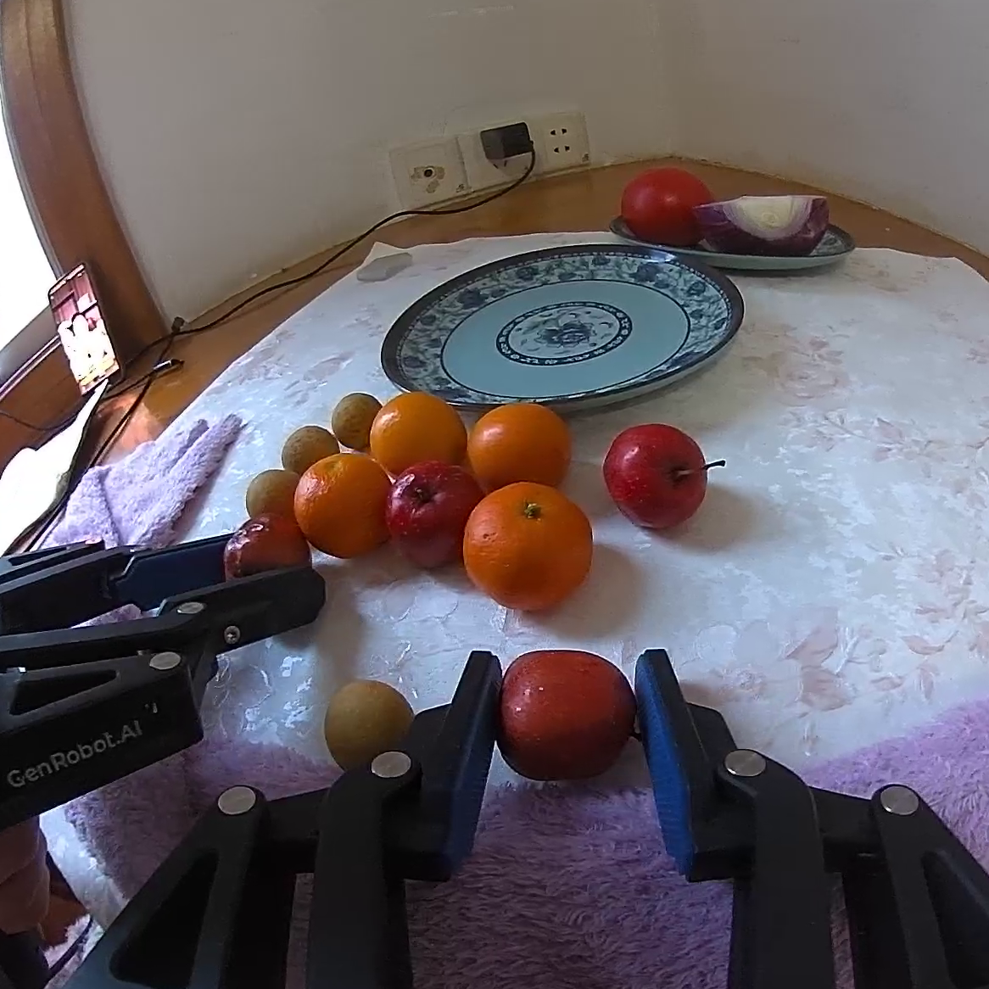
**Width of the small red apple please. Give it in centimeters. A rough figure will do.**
3 centimeters

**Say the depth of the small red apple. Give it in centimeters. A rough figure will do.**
10 centimeters

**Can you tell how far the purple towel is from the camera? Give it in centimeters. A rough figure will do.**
9 centimeters

